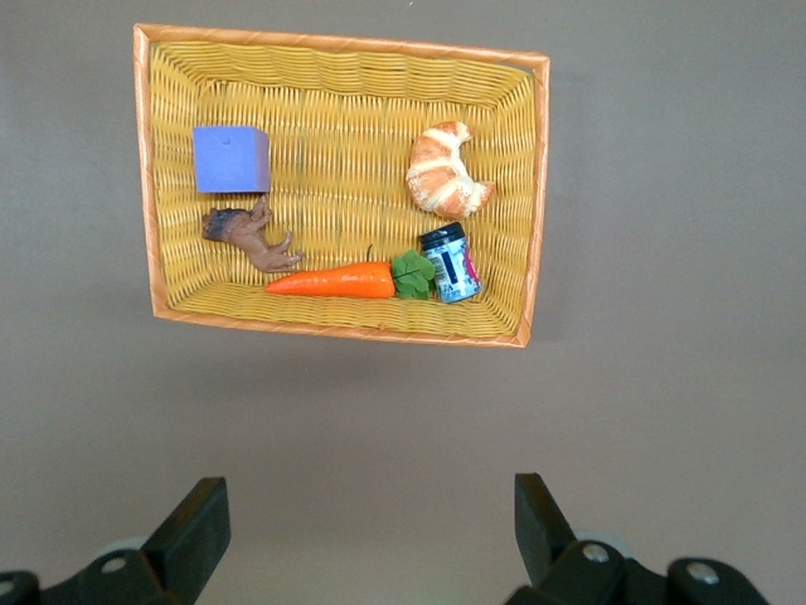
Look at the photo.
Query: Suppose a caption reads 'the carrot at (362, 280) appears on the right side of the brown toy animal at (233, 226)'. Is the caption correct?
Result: yes
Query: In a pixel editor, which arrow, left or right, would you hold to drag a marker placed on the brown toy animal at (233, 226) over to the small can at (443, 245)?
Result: right
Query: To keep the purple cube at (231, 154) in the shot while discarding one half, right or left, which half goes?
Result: right
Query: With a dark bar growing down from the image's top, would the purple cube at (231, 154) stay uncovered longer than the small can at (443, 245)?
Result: no
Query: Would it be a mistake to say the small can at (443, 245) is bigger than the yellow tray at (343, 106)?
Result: yes
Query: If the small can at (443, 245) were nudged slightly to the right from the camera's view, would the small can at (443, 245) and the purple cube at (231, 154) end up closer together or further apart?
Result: further apart
